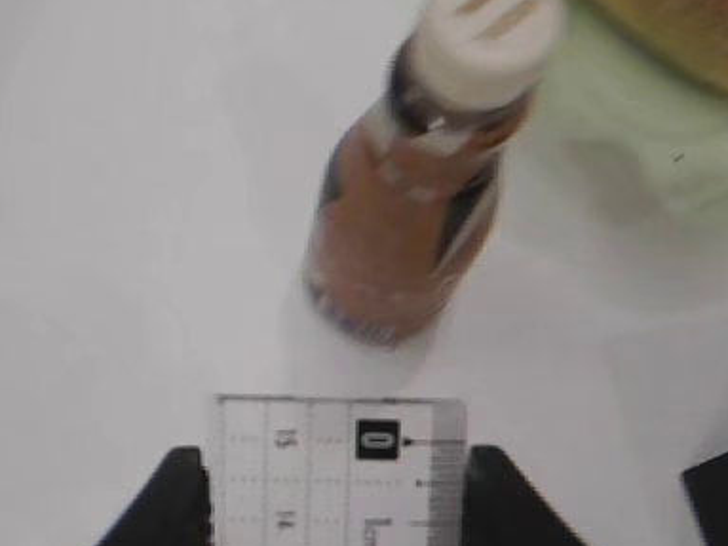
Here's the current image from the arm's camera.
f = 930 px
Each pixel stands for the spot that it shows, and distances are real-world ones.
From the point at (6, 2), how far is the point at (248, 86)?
109 mm

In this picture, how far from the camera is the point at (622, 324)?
373 mm

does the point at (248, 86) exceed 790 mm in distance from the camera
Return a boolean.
False

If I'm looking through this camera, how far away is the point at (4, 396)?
334 mm

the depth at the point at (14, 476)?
324 mm

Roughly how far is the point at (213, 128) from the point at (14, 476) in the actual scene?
155 mm

